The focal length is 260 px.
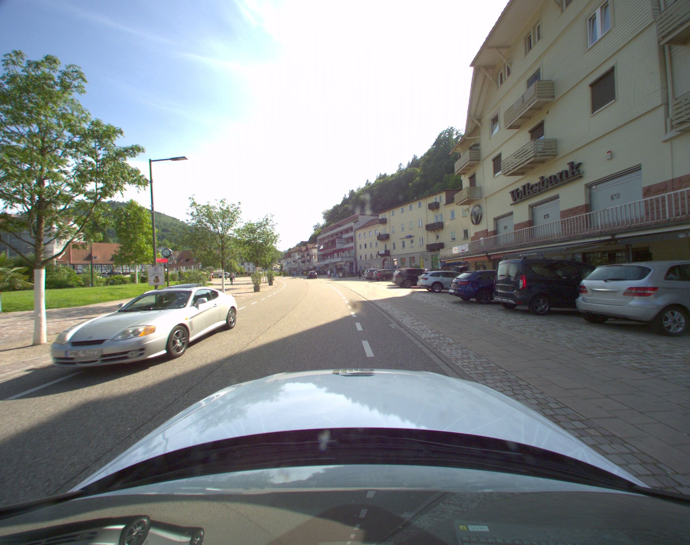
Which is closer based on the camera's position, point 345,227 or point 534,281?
point 534,281

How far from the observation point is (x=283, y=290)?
2430 cm

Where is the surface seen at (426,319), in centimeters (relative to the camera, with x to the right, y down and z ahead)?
(240, 149, 804)

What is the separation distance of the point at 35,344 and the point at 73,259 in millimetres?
89737

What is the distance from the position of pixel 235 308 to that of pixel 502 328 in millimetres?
7380

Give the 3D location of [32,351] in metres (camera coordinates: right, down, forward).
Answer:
(-7.36, 1.85, 5.99)

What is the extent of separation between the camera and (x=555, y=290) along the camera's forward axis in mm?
7982

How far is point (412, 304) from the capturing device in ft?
38.7

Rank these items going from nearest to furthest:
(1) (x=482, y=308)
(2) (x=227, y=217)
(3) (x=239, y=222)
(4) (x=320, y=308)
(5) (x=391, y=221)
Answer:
(1) (x=482, y=308) < (4) (x=320, y=308) < (2) (x=227, y=217) < (3) (x=239, y=222) < (5) (x=391, y=221)

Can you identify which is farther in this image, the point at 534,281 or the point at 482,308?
the point at 482,308

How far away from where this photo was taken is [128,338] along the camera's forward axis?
458 centimetres

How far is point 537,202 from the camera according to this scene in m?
16.7

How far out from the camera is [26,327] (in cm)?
860

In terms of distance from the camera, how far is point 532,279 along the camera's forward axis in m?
8.01

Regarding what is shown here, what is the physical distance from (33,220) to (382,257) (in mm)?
56313

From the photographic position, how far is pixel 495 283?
377 inches

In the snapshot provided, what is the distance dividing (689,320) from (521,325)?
2.91m

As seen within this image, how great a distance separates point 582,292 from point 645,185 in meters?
8.52

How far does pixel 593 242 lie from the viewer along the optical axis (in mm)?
10433

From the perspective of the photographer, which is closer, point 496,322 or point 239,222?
point 496,322

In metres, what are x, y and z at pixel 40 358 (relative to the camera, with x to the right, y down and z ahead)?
(-6.54, 1.83, 5.47)

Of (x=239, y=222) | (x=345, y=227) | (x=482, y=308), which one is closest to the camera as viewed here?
(x=482, y=308)

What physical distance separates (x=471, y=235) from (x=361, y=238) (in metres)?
45.1
